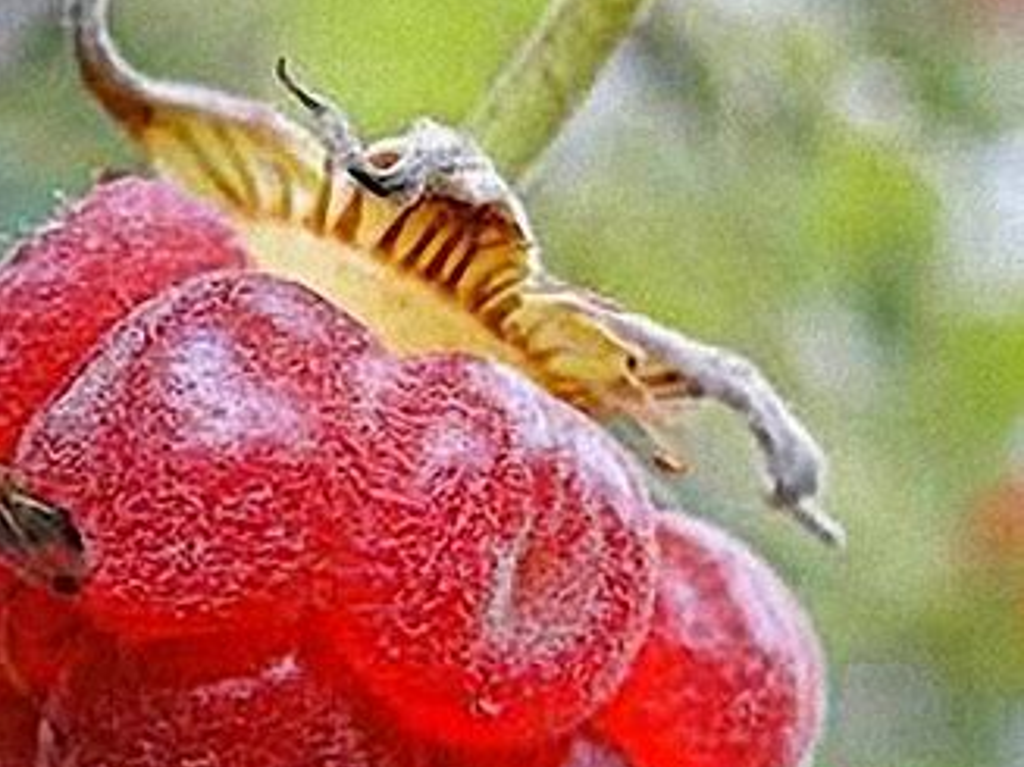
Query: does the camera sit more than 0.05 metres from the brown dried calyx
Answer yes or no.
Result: yes
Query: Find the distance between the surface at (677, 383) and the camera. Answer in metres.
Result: 0.09
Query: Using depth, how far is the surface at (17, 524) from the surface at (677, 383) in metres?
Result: 0.01
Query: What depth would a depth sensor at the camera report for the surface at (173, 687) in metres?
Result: 0.08
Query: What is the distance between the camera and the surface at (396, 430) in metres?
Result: 0.08
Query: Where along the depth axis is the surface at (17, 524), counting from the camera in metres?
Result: 0.08
